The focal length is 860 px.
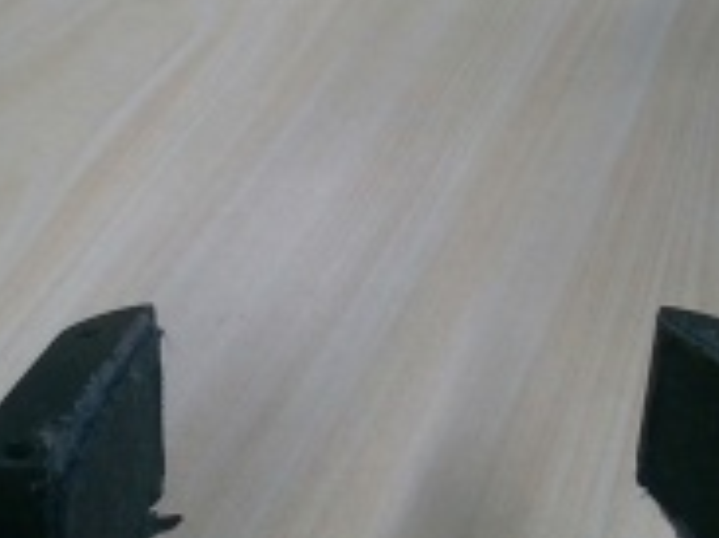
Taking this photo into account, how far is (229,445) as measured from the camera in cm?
16.8

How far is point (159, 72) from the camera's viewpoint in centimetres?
23.8

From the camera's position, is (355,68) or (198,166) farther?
(355,68)

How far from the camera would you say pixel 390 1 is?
0.261 m

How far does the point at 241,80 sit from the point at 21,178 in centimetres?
6.5

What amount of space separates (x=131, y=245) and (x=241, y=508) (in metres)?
0.072

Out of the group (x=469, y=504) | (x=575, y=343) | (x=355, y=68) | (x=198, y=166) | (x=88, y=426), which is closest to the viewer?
(x=88, y=426)

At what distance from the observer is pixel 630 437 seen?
17.2 centimetres

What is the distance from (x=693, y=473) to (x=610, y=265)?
11.3 cm

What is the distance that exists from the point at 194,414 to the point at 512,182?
98 mm

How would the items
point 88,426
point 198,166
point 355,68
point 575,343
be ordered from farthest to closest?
point 355,68, point 198,166, point 575,343, point 88,426

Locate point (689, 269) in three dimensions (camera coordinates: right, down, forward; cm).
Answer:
(7.6, 0.0, 20.0)

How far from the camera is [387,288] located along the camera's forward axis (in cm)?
19.4

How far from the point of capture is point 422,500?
16.2 centimetres

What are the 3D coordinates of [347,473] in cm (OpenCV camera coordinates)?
(-0.2, 4.0, 16.6)

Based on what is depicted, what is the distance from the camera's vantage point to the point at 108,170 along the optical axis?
21.4 centimetres

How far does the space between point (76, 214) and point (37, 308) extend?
0.092ft

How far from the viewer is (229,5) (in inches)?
10.15

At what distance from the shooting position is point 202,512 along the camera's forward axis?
159 mm

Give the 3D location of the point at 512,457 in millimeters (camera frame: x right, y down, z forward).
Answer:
(30, 38, 169)

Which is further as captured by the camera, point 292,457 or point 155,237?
point 155,237

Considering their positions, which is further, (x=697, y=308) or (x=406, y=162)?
(x=406, y=162)
